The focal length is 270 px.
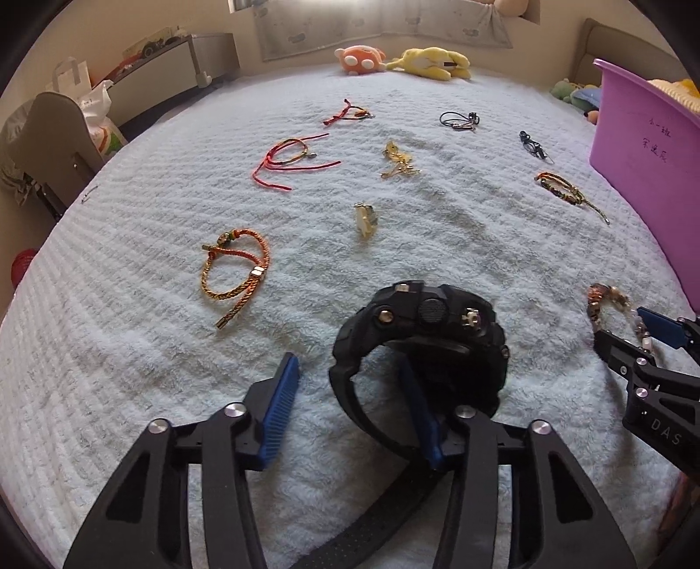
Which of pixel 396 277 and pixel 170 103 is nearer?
pixel 396 277

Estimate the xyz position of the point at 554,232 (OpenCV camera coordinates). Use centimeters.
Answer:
(15.9, -4.7, 16.1)

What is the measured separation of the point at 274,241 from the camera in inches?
6.59

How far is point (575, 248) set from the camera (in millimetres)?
151

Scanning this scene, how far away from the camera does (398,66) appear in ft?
1.898

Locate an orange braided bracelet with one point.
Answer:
(236, 276)

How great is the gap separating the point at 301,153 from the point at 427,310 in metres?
0.234

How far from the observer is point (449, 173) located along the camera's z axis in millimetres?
205

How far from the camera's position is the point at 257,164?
0.800ft

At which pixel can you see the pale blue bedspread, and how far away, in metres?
[131, 350], 0.122 metres

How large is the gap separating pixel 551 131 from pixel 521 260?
41.9 cm

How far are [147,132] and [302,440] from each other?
869 mm

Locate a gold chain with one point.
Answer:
(398, 162)

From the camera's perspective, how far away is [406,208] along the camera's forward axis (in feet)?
0.584

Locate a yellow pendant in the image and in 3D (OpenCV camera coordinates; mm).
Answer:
[365, 219], at (9, -45, 160)

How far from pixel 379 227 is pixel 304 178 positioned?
9.4 centimetres

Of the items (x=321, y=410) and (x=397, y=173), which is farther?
(x=397, y=173)

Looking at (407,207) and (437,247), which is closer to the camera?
(437,247)

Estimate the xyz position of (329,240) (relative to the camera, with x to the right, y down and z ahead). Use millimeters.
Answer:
(-13, -32, 162)

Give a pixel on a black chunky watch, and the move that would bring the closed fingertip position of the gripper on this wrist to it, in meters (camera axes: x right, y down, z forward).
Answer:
(420, 333), offset (0.021, -0.023, -0.051)

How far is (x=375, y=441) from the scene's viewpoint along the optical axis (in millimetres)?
95

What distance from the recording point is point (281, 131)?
0.299 meters
